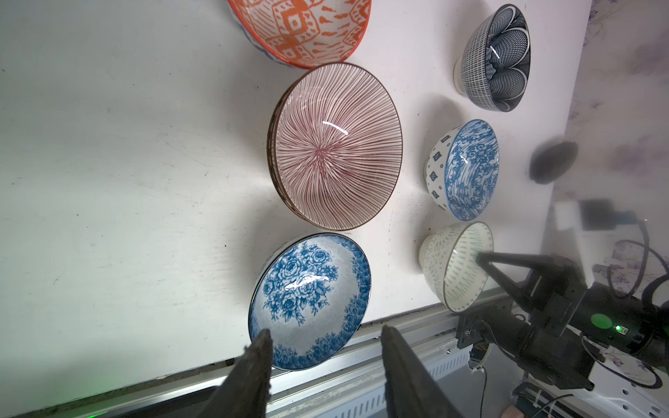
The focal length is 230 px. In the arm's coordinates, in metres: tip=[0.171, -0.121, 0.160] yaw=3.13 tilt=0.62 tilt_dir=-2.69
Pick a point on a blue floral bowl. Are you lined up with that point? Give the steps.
Blue floral bowl: at (310, 301)
Spot straight below the gripper: (244, 234)
Offset right in the picture ≈ 0.060 m
Offset up in the picture ≈ -0.076 m
Picture right, in the arm's axes = (cos(yaw), sin(yaw)) = (cos(3.13), sin(3.13)) = (-1.000, 0.012)
Picture up, in the arm's axes = (-sin(yaw), cos(yaw)) = (-0.012, -1.000)
Move = offset right × picture right + offset up × picture up = 0.060 × (-1.000, 0.012) + (-0.076) × (-0.012, -1.000) = (-0.059, 0.077) m
Goal = tip + move = (0.171, -0.121) + (-0.059, 0.077) = (0.112, -0.044) m
Length of the move = √((-0.059)² + 0.077²) = 0.097 m
Lined up (within 0.02 m)? 0.097 ≥ 0.02, so no
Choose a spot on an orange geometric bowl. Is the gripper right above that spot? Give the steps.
Orange geometric bowl: at (307, 33)
Spot straight below the gripper: (244, 234)
Offset right in the picture ≈ 0.065 m
Offset up in the picture ≈ 0.167 m
Picture right, in the arm's axes = (cos(yaw), sin(yaw)) = (cos(3.13), sin(3.13)) = (-1.000, 0.012)
Picture up, in the arm's axes = (-sin(yaw), cos(yaw)) = (-0.012, -1.000)
Move = offset right × picture right + offset up × picture up = 0.065 × (-1.000, 0.012) + 0.167 × (-0.012, -1.000) = (-0.067, -0.166) m
Goal = tip + move = (0.171, -0.121) + (-0.067, -0.166) = (0.104, -0.287) m
Length of the move = √((-0.067)² + (-0.166)²) = 0.179 m
Lined up (within 0.02 m)? 0.179 ≥ 0.02, so no
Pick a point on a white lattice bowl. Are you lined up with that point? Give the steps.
White lattice bowl: at (456, 279)
Spot straight below the gripper: (244, 234)
Offset right in the picture ≈ 0.289 m
Offset up in the picture ≈ -0.105 m
Picture right, in the arm's axes = (cos(yaw), sin(yaw)) = (cos(3.13), sin(3.13)) = (-1.000, 0.012)
Picture up, in the arm's axes = (-sin(yaw), cos(yaw)) = (-0.012, -1.000)
Move = offset right × picture right + offset up × picture up = 0.289 × (-1.000, 0.012) + (-0.105) × (-0.012, -1.000) = (-0.288, 0.108) m
Goal = tip + move = (0.171, -0.121) + (-0.288, 0.108) = (-0.117, -0.013) m
Length of the move = √((-0.288)² + 0.108²) = 0.308 m
Lined up (within 0.02 m)? 0.308 ≥ 0.02, so no
